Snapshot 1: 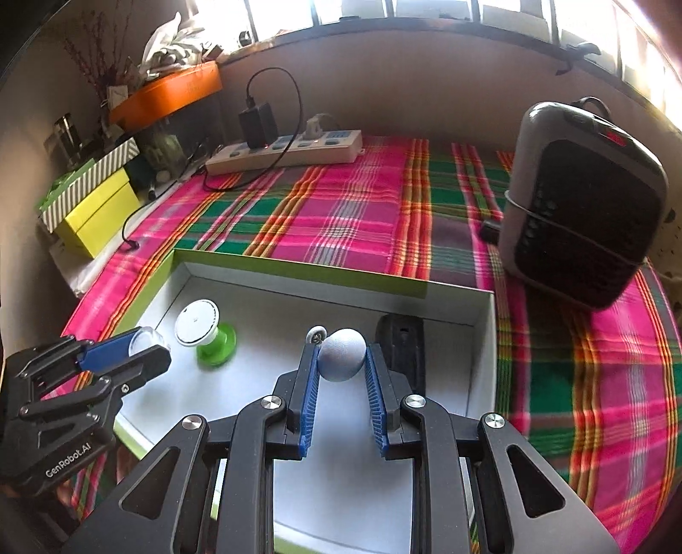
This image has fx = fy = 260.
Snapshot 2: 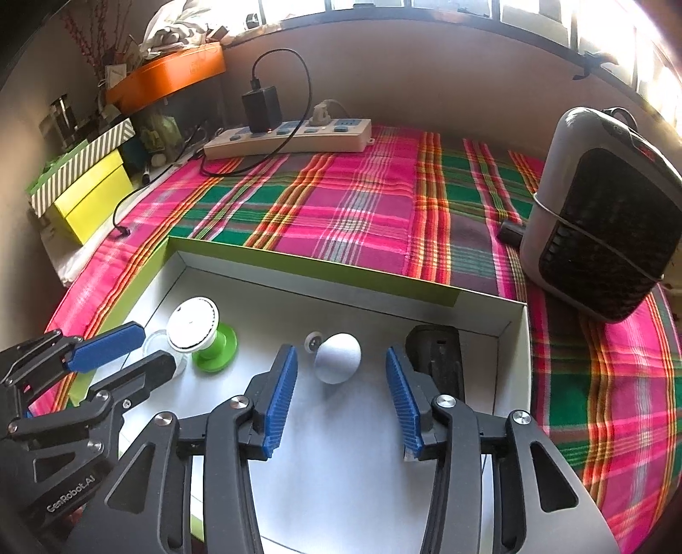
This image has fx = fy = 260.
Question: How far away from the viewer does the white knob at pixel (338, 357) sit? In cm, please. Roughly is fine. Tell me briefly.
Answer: Estimated at 11 cm.

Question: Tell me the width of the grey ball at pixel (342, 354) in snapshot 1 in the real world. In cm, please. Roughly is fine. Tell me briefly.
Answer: 2 cm

